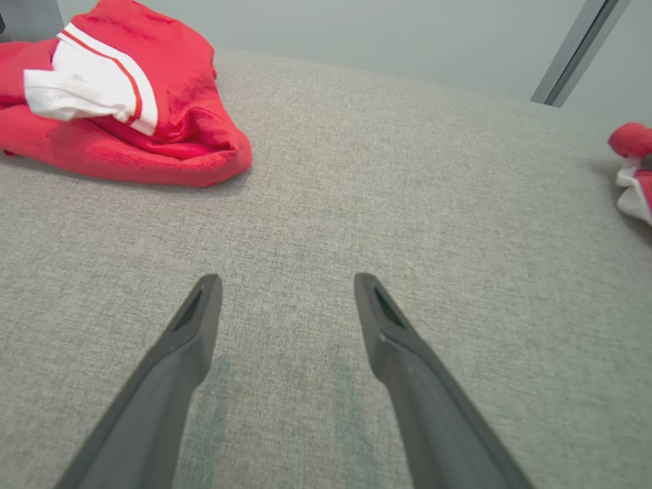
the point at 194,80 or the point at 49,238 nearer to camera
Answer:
the point at 49,238
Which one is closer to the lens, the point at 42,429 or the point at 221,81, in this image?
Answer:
the point at 42,429
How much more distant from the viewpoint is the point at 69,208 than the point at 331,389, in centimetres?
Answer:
around 3.9 centimetres
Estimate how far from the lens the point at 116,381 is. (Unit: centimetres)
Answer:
around 11.5 centimetres
